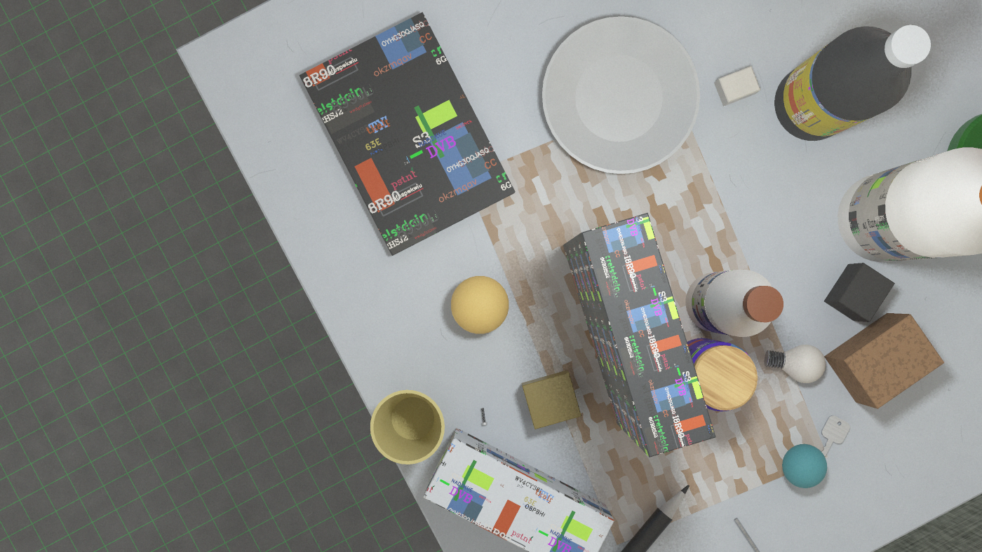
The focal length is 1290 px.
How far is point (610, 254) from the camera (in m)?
1.018
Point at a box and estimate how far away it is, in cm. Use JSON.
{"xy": [884, 359], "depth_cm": 120.6}
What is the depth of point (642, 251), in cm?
101.8
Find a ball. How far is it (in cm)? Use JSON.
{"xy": [480, 305], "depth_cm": 122.3}
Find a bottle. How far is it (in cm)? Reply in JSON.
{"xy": [733, 302], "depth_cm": 110.2}
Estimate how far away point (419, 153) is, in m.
1.268
